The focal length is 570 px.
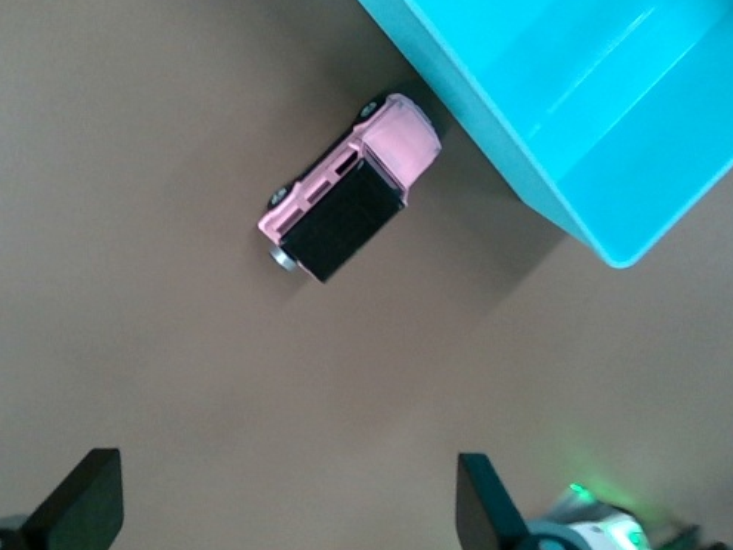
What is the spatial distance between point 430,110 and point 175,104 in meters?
0.166

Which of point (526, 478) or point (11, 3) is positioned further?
point (526, 478)

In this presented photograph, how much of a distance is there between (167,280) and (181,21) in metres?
0.159

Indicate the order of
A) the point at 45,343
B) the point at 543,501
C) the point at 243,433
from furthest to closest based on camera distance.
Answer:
1. the point at 543,501
2. the point at 243,433
3. the point at 45,343

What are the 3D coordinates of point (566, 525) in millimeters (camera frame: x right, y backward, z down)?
(200, -592, 251)

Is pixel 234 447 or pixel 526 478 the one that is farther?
pixel 526 478

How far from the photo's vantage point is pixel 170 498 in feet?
1.426

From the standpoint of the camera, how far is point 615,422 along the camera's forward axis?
56.1 centimetres

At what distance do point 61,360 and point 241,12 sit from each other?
249 millimetres

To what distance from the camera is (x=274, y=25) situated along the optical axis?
0.330 metres

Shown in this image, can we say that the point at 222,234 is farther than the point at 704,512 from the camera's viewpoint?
No

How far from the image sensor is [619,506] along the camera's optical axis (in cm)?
61.6

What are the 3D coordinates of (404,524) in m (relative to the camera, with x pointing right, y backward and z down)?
(0.033, -0.525, 0.224)

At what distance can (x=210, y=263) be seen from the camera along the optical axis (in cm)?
37.4

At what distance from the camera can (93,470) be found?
0.133 m

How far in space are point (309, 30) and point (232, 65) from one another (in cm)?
5.1

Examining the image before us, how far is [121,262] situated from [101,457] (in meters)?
0.239

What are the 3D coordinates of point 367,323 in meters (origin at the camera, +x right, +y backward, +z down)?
(0.000, -0.430, 0.036)

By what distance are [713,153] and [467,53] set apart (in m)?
0.164

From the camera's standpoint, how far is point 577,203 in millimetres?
412

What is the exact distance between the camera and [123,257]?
0.353m

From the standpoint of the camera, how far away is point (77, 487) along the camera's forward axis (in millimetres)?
125

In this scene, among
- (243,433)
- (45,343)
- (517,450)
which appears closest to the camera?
(45,343)
